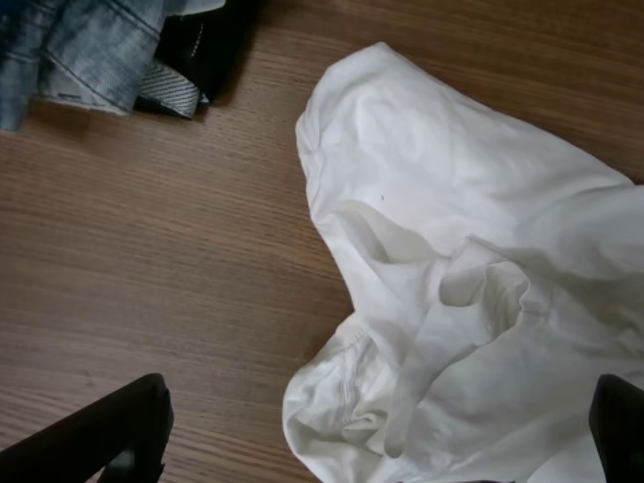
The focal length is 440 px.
Input: How far does the hand need to go straight ahead to be even with the blue garment at (69, 55)? Answer in a sentence.
Output: The approach-axis offset between the TCP and the blue garment at (69, 55) is 0.141 m.
Input: hmm, the white garment at (542, 275)... left of my hand or right? Answer in a sentence.
Output: Compared with the jaws, the white garment at (542, 275) is off to the right.
Input: In this wrist-cam shot, is the blue garment at (69, 55) on the left or the right side of the fingers? Answer in a sentence.
Output: Compared with the jaws, the blue garment at (69, 55) is off to the left.
Input: In this wrist-cam shot, should you move up or down to point straight at the blue garment at (69, 55)? Answer in a sentence.
Output: For the fingers to point right at the blue garment at (69, 55), the wrist-cam view says move up.
Input: how much further does the gripper need to advance to be level with the white garment at (542, 275)
Answer in a sentence.
Output: Only counting the approach direction, the white garment at (542, 275) is forward of the fingertip plane by 0.141 m.
